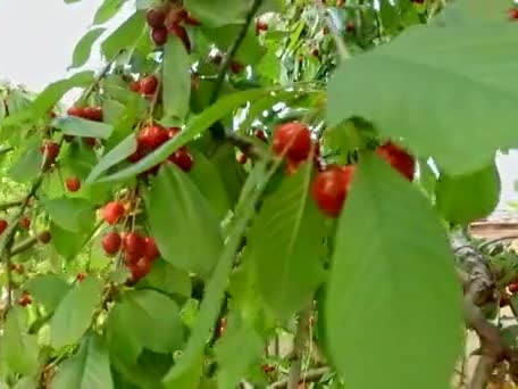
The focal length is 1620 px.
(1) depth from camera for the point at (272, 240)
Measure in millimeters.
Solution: about 691 mm
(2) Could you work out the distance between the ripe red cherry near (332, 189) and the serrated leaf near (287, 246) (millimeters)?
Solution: about 52 mm
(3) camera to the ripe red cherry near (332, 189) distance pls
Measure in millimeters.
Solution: about 645 mm
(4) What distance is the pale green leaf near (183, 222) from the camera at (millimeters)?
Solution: about 781 mm
